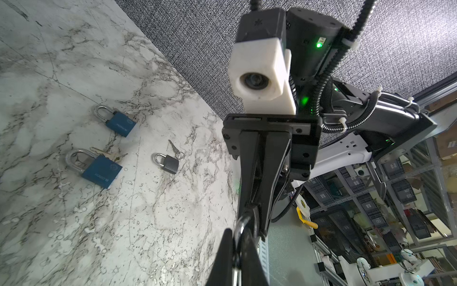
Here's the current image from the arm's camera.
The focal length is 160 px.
Question: Between the dark grey padlock at (170, 165) and the larger blue padlock at (102, 171), which is at greater depth?
Answer: the dark grey padlock

Question: For a 0.01 m opening, is the smaller blue padlock at (121, 123) narrow enough? (Y/N)
Answer: N

Question: depth of the smaller blue padlock at (121, 123)
Answer: around 0.285 m

